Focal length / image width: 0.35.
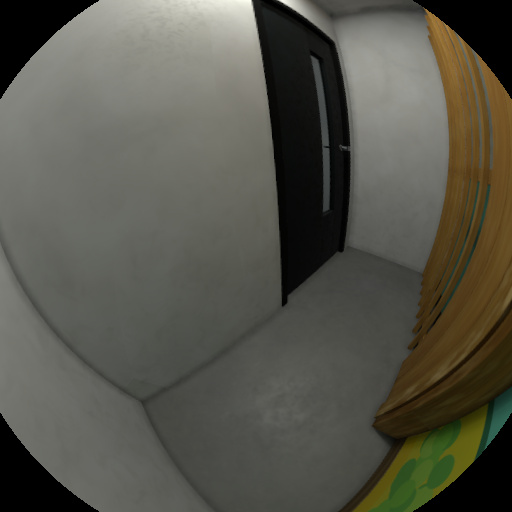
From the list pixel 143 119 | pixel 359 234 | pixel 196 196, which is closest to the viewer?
pixel 143 119

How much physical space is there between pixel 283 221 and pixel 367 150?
3.839 ft

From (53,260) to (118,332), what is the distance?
0.344 meters

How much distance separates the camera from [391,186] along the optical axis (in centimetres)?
117.6

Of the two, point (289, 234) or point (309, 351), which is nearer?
point (309, 351)

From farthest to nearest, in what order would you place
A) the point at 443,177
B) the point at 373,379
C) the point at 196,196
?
the point at 443,177 > the point at 373,379 > the point at 196,196

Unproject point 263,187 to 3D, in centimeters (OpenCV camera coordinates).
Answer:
(3.2, -29.5, 74.1)

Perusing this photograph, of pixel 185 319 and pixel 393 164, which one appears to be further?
pixel 393 164

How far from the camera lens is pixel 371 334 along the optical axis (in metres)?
0.867

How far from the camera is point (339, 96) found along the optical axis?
95.4 cm

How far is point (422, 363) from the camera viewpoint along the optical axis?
0.397 metres

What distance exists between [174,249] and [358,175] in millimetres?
1635

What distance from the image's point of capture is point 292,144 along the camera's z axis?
814 millimetres

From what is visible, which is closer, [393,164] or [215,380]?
[215,380]

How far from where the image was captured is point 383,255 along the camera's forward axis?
1.495 metres

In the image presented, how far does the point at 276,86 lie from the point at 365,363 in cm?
149.2

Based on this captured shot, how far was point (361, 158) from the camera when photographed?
1271 millimetres

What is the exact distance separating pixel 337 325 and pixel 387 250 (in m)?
1.027

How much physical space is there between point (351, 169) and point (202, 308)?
1586mm

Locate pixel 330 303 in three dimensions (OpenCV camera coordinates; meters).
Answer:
(0.515, 0.329, 1.149)

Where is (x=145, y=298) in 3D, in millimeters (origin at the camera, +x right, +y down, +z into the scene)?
(-385, 148, 537)

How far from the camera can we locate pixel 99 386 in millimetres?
379

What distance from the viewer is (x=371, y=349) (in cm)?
78.3
